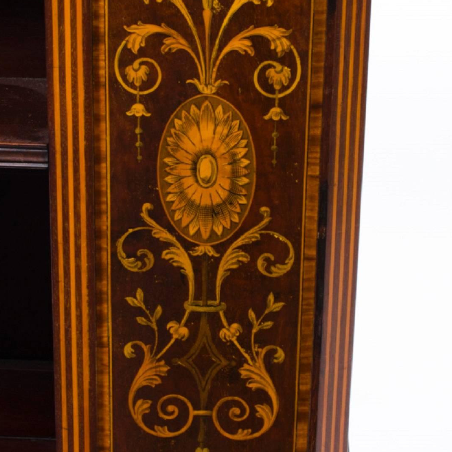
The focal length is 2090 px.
Prompt: How far would I have to move to get from the vertical inlay panel at column 69, row 161 to the oval sunflower medallion at column 206, row 169 in a straight line?
A. 0.3 ft B. 0.7 ft
Response: A.

Prompt: Distance of the point at column 161, row 206 relative to the point at column 115, row 35?
A. 0.6 ft B. 0.4 ft
Response: B.

Prompt: Estimate how far from the lens the oval sunflower medallion at column 206, row 169 is.
A. 4.7 ft B. 14.2 ft C. 8.1 ft
Response: A.

